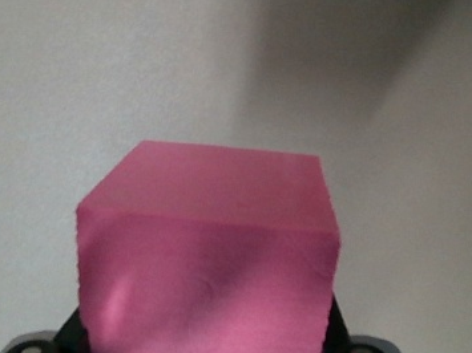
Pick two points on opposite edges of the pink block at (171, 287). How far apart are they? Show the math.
True size ≈ 5.8 cm
Endpoints: (80, 278), (330, 303)
Apparent size = √((330 − 80)² + (303 − 278)²) = 251 px
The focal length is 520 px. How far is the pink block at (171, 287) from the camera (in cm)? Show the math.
Depth = focal length × true size / apparent size = 520 × 5.8 / 251 = 12.0 cm
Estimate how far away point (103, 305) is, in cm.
12.1
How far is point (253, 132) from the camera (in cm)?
26.3
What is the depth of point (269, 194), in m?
0.135
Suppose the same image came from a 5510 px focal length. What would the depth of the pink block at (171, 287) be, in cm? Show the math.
Depth = focal length × true size / apparent size = 5510 × 5.8 / 251 = 127.3 cm
